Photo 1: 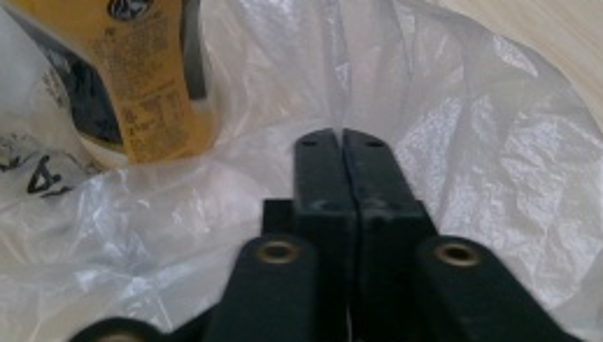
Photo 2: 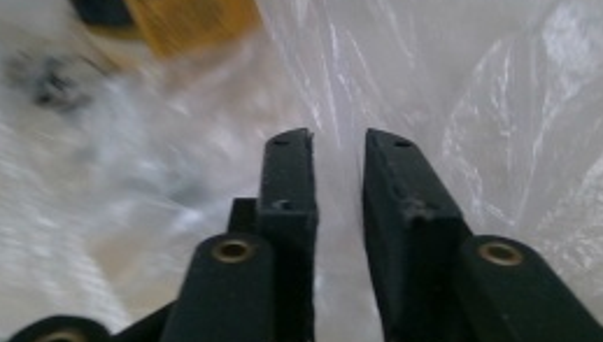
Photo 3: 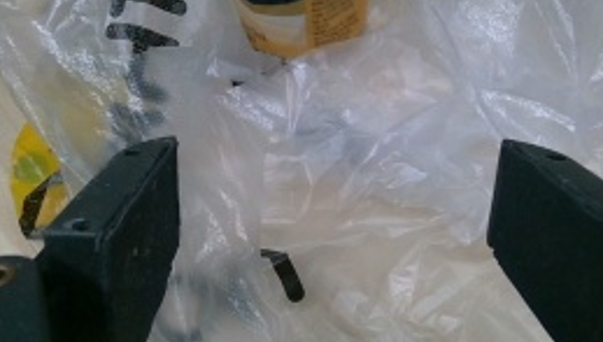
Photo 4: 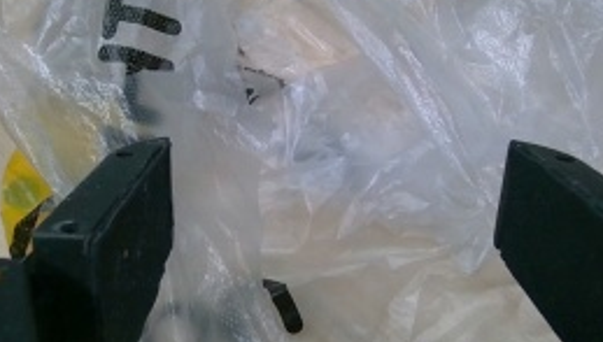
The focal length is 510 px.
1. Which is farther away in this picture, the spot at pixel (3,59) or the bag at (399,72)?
the bag at (399,72)
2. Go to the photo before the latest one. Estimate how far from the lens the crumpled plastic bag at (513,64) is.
18.5 cm
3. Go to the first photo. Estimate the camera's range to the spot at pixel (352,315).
8.2 cm
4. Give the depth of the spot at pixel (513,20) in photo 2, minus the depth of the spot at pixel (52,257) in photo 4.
9.0 cm
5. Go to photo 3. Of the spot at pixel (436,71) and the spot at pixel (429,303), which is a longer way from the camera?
the spot at pixel (436,71)
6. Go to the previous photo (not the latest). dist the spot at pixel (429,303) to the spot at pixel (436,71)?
8.7 cm
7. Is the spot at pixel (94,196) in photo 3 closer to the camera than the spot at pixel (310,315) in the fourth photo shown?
yes
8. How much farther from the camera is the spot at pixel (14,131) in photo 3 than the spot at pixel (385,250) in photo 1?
13.3 cm
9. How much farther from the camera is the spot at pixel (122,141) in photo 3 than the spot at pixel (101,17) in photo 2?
3.1 cm
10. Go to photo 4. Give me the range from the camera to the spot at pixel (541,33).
18.5 cm
